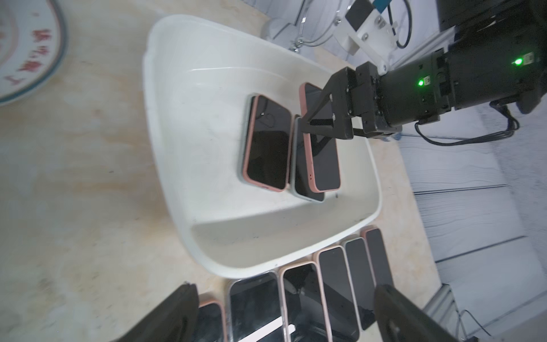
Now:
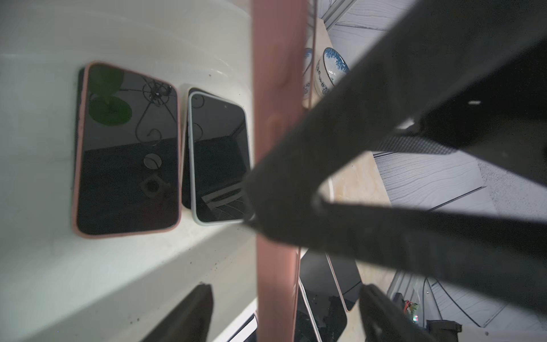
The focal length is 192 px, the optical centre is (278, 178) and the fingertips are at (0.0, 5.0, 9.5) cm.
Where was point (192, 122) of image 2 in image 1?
[296, 133]
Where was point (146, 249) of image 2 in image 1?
[264, 199]
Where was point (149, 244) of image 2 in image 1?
[266, 197]
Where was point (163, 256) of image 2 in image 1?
[271, 207]
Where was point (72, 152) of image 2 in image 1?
[244, 137]
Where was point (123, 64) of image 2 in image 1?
[270, 97]
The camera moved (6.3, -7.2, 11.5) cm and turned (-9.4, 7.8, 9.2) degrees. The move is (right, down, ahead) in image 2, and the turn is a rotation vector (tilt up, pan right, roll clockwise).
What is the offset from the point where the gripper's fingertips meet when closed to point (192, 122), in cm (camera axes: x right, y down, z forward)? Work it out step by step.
In image 1: (296, 133)
Lens distortion: small
With the camera's turn undone = (296, 133) rotated by (9.4, -7.8, -9.2) degrees = (260, 98)
Disparity in x = 260 - 192 = 68 px
Pixels from centre = 260 - 278 = -18 px
Depth = (focal length × move right - pixels from centre × move ahead) / disparity = (192 × 6.3 - (-18) × 11.5) / 68 = (1209.6 - (-207)) / 68 = 1416.6 / 68 = 20.8 cm
Right of the camera ≈ -9.4 cm
Down from the camera ≈ -5.7 cm
From the fingertips = (right, down, depth) - fingertips = (-9.4, -5.7, 20.8) - (0.0, 5.0, 9.5) = (-9.4, -10.7, 11.3) cm
Between the fingers? no
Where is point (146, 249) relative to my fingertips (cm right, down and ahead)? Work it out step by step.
In image 1: (264, 199)
Lens distortion: small
With the camera's turn undone = (264, 199) rotated by (9.4, -7.8, -9.2) degrees = (239, 172)
Disparity in x = 239 - 146 = 93 px
Pixels from centre = 239 - 278 = -39 px
Depth = (focal length × move right - pixels from centre × move ahead) / disparity = (192 × 6.3 - (-39) × 11.5) / 93 = (1209.6 - (-448.5)) / 93 = 1658.1 / 93 = 17.8 cm
Right of the camera ≈ -12.4 cm
Down from the camera ≈ 6.1 cm
From the fingertips = (right, down, depth) - fingertips = (-12.4, 6.1, 17.8) - (0.0, 5.0, 9.5) = (-12.4, 1.1, 8.3) cm
Between the fingers? no
